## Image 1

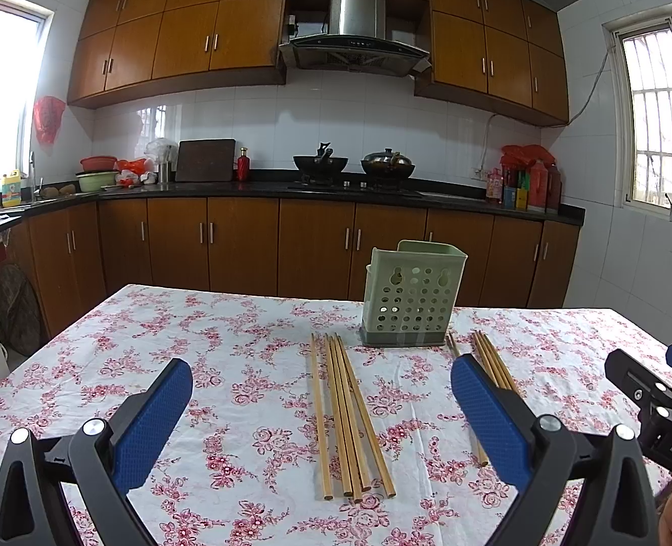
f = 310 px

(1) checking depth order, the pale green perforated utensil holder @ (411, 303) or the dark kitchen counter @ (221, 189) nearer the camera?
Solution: The pale green perforated utensil holder
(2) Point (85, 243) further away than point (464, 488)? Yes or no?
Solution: Yes
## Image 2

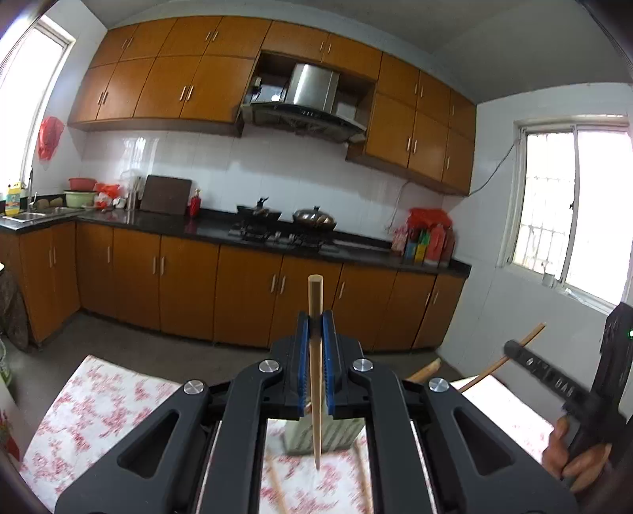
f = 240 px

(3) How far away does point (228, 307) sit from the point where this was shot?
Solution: 141.7 centimetres
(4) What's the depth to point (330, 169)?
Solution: 191.7 centimetres
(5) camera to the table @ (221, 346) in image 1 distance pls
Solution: 39.6 centimetres
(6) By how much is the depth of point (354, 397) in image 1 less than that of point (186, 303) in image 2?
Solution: 102.2 centimetres
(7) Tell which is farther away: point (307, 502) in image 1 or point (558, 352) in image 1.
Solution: Point (558, 352) in image 1
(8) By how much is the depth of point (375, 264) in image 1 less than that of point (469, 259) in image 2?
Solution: 141.9 centimetres
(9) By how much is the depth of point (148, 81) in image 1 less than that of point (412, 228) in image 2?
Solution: 67.3 centimetres
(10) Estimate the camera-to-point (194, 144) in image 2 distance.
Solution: 162.5 centimetres
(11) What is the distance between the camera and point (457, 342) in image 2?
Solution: 176.5 centimetres
